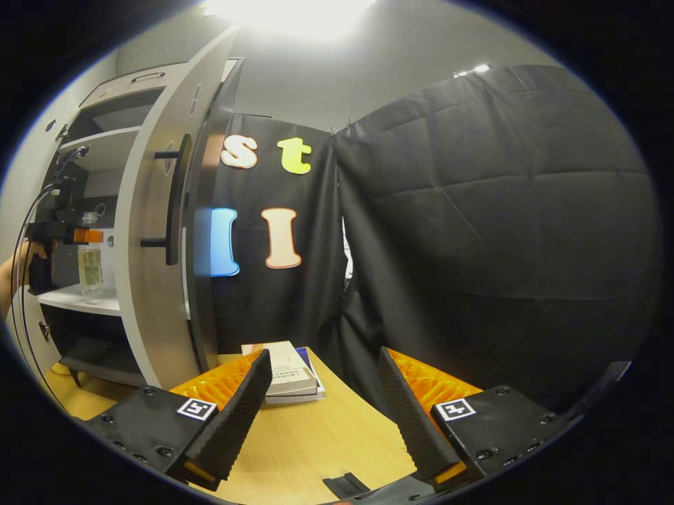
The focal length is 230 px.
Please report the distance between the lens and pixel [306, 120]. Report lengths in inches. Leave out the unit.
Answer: 48.0
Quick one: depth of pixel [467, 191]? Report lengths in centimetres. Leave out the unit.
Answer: 58.5
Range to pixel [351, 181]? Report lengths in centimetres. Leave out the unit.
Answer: 104.2
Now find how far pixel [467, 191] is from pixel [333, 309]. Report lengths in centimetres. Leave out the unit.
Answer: 82.4
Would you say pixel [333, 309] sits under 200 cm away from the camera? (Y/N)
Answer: Y
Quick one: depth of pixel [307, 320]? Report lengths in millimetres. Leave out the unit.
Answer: 988
